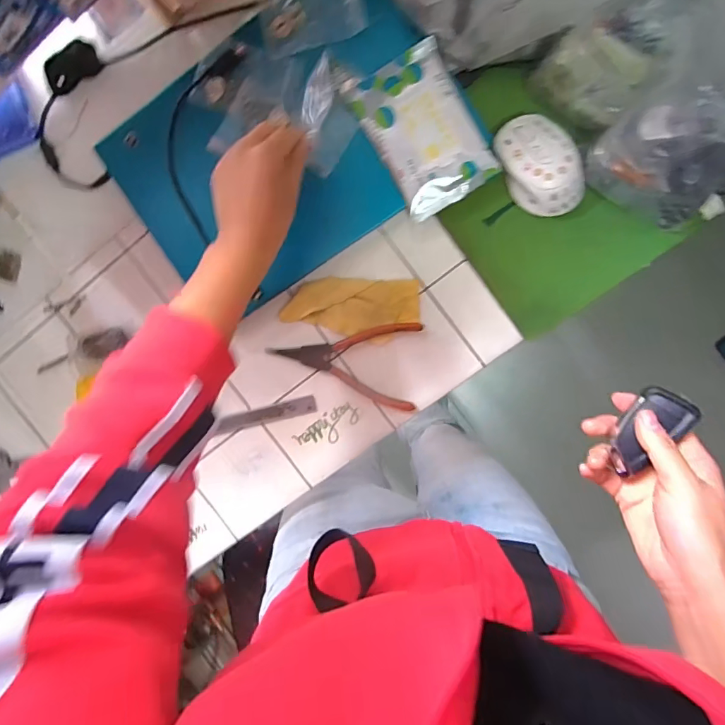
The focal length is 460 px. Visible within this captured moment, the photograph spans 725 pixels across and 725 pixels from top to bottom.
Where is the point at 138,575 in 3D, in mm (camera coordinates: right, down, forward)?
(-98, 92, 205)

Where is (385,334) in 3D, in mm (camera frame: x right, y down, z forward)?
(24, -31, 491)

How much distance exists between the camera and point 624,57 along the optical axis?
0.36 metres

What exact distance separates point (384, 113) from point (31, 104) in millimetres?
389

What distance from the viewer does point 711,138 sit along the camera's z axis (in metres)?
0.35

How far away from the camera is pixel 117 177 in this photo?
46.2cm

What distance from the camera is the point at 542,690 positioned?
21.2cm

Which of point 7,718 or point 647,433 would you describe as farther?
point 647,433

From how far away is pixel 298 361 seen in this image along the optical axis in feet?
1.68

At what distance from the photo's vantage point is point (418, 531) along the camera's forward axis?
0.43m

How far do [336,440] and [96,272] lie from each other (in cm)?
33.8

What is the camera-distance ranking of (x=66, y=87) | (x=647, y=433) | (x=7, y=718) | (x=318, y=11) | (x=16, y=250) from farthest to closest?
(x=16, y=250) > (x=66, y=87) > (x=318, y=11) > (x=647, y=433) > (x=7, y=718)

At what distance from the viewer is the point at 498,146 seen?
44.2cm

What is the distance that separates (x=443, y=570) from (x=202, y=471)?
0.30 metres

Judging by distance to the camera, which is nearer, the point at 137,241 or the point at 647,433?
the point at 647,433

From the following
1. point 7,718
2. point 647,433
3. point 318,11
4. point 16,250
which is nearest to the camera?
point 7,718

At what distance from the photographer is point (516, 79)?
17.10 inches

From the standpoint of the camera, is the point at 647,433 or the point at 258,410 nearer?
the point at 647,433

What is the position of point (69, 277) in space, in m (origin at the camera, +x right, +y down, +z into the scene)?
(-0.343, -0.101, 0.519)

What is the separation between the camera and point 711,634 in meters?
0.29

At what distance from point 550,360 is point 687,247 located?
41.2 cm

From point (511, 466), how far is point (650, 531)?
970 millimetres

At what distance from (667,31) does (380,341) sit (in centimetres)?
35.3
